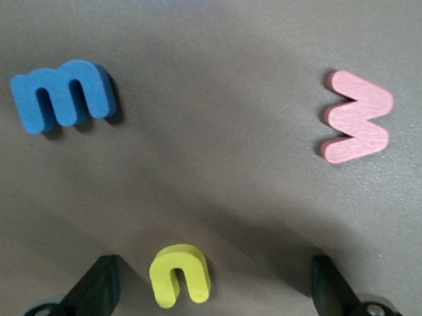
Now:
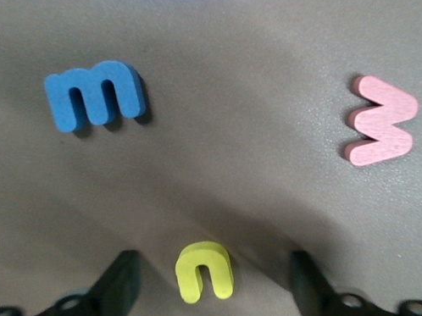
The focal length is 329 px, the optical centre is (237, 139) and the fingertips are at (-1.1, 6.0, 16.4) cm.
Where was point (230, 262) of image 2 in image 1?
[207, 265]
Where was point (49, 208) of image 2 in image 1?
[21, 213]
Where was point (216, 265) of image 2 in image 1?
[191, 268]
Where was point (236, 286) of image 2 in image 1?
[214, 290]
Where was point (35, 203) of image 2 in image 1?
[5, 208]
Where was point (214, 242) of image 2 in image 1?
[190, 245]
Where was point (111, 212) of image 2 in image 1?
[86, 215]
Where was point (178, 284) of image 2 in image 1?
[153, 288]
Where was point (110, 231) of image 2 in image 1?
[88, 235]
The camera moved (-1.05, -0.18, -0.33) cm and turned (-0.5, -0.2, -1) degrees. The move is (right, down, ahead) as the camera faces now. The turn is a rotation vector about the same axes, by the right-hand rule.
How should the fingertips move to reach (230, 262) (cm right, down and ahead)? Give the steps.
Match in image 1: (207, 265)
Lens distortion: small
With the camera's turn undone = (207, 265) rotated by (0.5, 0.2, 1) degrees = (206, 261)
Shift in x = 206 - 230 = -24 px
Pixels from centre = 206 - 237 = -31 px
Depth = (focal length * move right - pixels from centre * move ahead) / shift = (329 * (-1.05) - (-31) * (-0.33)) / (-24) = (-345.45 - 10.23) / (-24) = -355.68 / (-24) = 14.8 cm
Right of the camera = (x - centre x) * depth / focal length = (230 - 237) * 14.8 / 329 = -0.3 cm
Down from the camera = (y - centre y) * depth / focal length = (262 - 139) * 14.8 / 329 = 5.5 cm
From the fingertips = (right, down, depth) - fingertips = (-0.3, 5.5, 14.8) - (-1.1, 6.0, 16.4) = (0.8, -0.5, -1.6) cm
Is that point where the fingertips would close? yes
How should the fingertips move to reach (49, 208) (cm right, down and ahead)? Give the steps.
Match in image 1: (21, 213)
Lens distortion: small
With the camera's turn undone = (21, 213) rotated by (0.5, 0.2, 1) degrees = (22, 206)
Shift in x = 22 - 49 = -27 px
Pixels from centre = 22 - 237 = -215 px
Depth = (focal length * move right - pixels from centre * move ahead) / shift = (329 * (-1.05) - (-215) * (-0.33)) / (-27) = (-345.45 - 70.95) / (-27) = -416.4 / (-27) = 15.4 cm
Right of the camera = (x - centre x) * depth / focal length = (49 - 237) * 15.4 / 329 = -8.8 cm
Down from the camera = (y - centre y) * depth / focal length = (208 - 139) * 15.4 / 329 = 3.2 cm
From the fingertips = (right, down, depth) - fingertips = (-8.8, 3.2, 15.4) - (-1.1, 6.0, 16.4) = (-7.7, -2.8, -1.0) cm
Is that point where the fingertips would close? no
